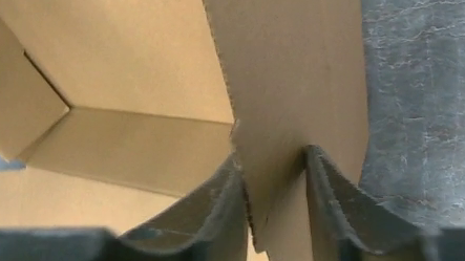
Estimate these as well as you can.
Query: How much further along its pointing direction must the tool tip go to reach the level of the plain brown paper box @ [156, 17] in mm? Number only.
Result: 101
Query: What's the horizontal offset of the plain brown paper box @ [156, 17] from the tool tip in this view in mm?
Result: left 68
